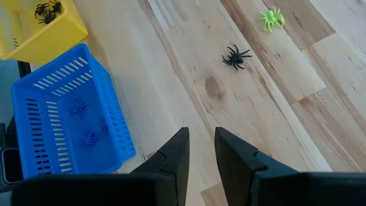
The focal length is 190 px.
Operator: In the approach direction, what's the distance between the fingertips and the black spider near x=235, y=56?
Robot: 14 centimeters.
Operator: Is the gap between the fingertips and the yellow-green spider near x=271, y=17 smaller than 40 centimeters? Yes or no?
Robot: Yes.
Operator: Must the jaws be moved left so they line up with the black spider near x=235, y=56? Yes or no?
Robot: No.
